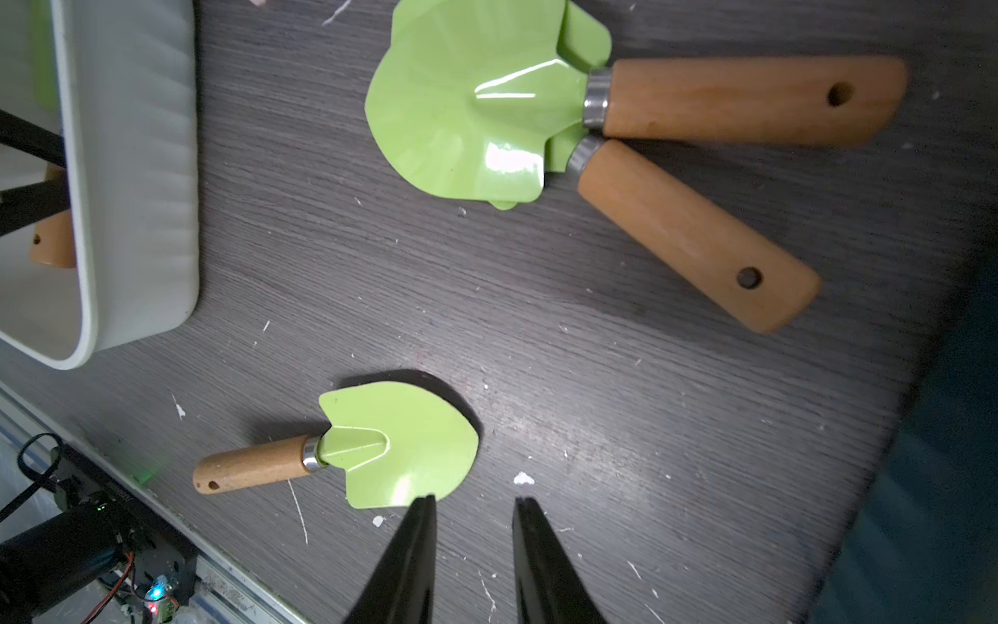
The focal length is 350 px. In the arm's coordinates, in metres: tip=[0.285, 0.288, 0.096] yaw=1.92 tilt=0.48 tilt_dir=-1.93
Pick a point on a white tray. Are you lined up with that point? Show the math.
White tray: pixel (140, 228)
Going straight down, the gripper lands at: (546, 399)
Gap right in the image: about -0.219 m
Gap up in the image: about 0.079 m
Image right, in the arm's axes = (cos(yaw), sin(yaw)) = (cos(1.92), sin(1.92)) = (-0.342, 0.940)
Image up, in the arm's axes = (-sin(yaw), cos(yaw)) = (-0.940, -0.342)
Move = gap right * image right + gap up * image up = -0.219 * (-0.342, 0.940) + 0.079 * (-0.940, -0.342) = (0.001, -0.233) m
New position = tip + move = (0.285, 0.288) + (0.001, -0.233) = (0.286, 0.055) m
Distance to move = sqrt(0.001^2 + (-0.233)^2) = 0.233 m
Lined up (within 0.02 m)? 0.233 >= 0.02, so no
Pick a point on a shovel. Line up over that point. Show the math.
Shovel: pixel (400, 438)
Going straight down, the gripper lands at: (546, 399)
Gap right in the image: about -0.077 m
Gap up in the image: about -0.028 m
Image right, in the arm's axes = (cos(yaw), sin(yaw)) = (cos(1.92), sin(1.92)) = (-0.342, 0.940)
Image up, in the arm's axes = (-sin(yaw), cos(yaw)) = (-0.940, -0.342)
Move = gap right * image right + gap up * image up = -0.077 * (-0.342, 0.940) + (-0.028) * (-0.940, -0.342) = (0.053, -0.063) m
New position = tip + move = (0.285, 0.288) + (0.053, -0.063) = (0.338, 0.225) m
Distance to move = sqrt(0.053^2 + (-0.063)^2) = 0.082 m
Already lined up (within 0.02 m)? 0.082 >= 0.02, so no
